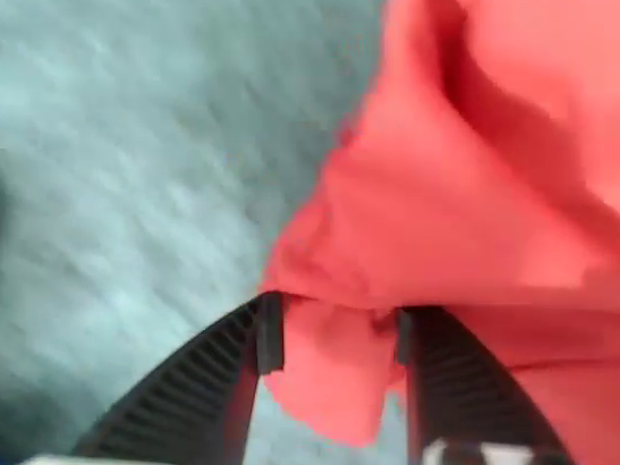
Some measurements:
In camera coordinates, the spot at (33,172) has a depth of 148 millimetres.
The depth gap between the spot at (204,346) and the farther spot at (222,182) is 36 millimetres.
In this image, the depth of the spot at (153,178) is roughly 147 millimetres.
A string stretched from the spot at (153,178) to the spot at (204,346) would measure 59 millimetres.
